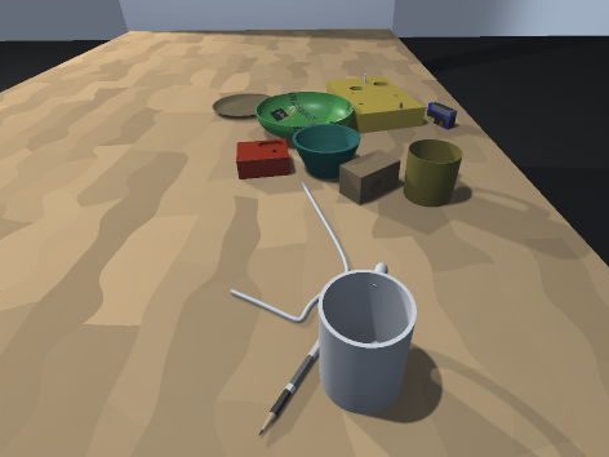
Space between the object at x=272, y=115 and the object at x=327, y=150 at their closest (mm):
13
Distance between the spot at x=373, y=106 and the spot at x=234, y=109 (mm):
308
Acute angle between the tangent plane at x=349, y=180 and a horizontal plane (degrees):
89
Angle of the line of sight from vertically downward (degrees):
51
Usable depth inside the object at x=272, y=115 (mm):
44
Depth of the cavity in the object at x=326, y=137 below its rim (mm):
54
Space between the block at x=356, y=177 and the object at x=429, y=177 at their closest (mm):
9
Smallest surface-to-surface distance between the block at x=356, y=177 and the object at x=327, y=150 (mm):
14
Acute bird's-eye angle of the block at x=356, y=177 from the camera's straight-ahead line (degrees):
55
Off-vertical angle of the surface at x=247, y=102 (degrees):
87
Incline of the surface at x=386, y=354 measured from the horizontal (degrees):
90
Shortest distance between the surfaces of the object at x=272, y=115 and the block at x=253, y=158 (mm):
14
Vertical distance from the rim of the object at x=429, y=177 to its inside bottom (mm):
67
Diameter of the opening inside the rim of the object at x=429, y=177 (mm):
69
